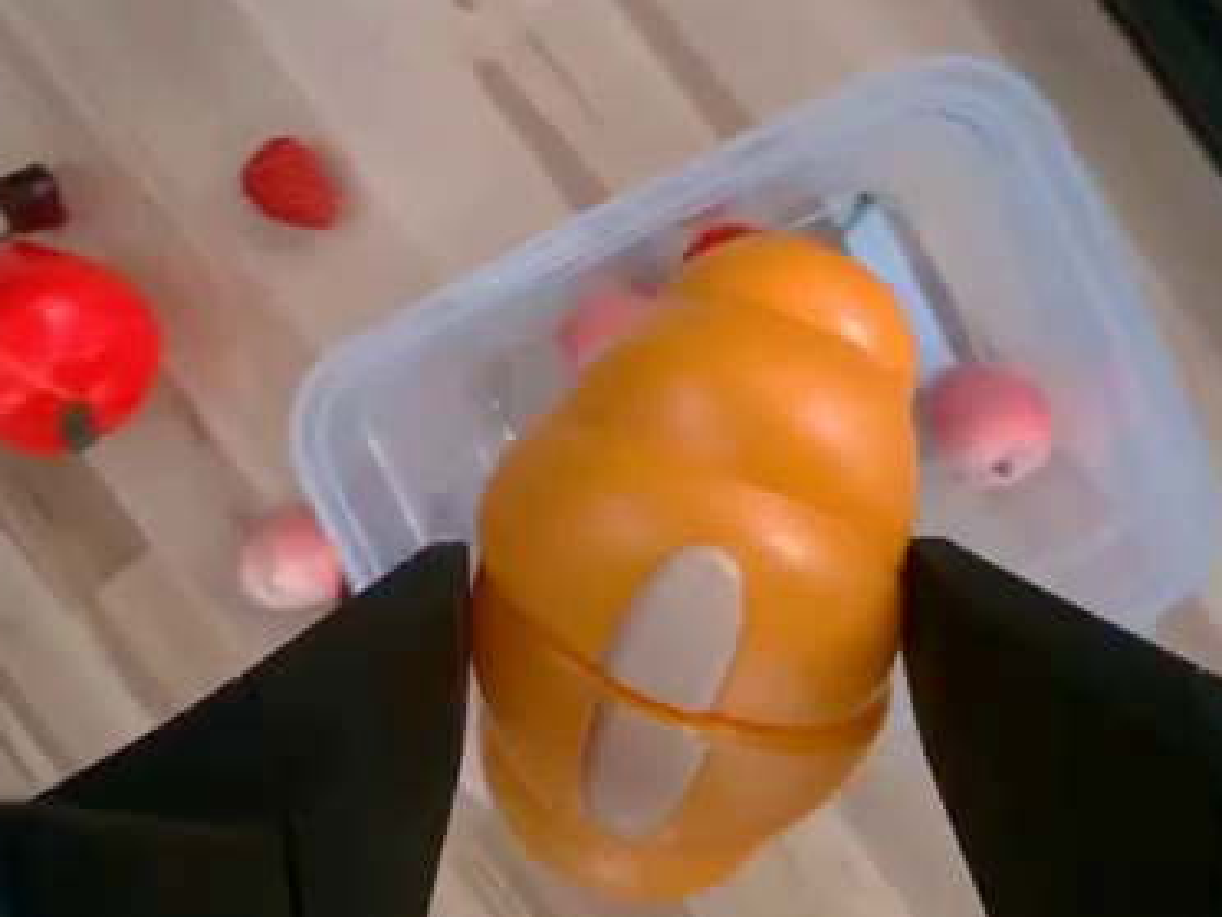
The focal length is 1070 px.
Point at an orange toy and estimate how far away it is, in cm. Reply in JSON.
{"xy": [698, 501], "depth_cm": 9.0}
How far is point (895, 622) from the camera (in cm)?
9.8
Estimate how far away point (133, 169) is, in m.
0.325
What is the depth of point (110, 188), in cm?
32.7
